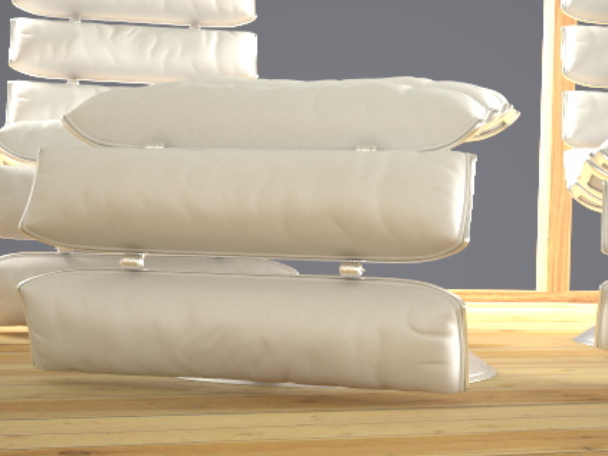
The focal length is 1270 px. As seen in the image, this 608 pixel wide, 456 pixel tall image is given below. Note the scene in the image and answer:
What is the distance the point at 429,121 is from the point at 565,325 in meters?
1.42

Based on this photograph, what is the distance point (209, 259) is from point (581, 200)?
30.5 inches

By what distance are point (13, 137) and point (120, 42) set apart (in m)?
0.66

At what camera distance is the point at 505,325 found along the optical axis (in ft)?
9.31

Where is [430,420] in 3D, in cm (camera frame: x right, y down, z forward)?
(14, 21, 138)

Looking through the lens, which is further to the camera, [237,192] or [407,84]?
[407,84]

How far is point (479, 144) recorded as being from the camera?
3830 millimetres

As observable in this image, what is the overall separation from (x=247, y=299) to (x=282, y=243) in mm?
79

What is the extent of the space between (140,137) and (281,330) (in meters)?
0.36

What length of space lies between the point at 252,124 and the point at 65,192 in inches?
9.9

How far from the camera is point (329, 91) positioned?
64.5 inches

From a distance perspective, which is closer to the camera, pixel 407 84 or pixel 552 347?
pixel 407 84

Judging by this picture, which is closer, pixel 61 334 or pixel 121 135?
pixel 61 334

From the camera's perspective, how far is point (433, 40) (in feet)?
12.4

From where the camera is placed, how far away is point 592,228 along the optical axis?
156 inches

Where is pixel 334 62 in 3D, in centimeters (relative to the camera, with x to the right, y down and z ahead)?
(9, -48, 367)

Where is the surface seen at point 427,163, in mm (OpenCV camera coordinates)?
(145, -76, 1487)

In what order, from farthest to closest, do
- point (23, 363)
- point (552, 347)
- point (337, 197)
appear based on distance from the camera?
1. point (552, 347)
2. point (23, 363)
3. point (337, 197)

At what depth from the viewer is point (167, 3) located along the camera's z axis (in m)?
3.02

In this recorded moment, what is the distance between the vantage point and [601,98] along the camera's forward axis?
269 cm

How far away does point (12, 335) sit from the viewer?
2.27 metres

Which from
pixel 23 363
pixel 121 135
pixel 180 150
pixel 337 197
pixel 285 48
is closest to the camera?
pixel 337 197

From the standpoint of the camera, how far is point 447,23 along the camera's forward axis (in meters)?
3.79
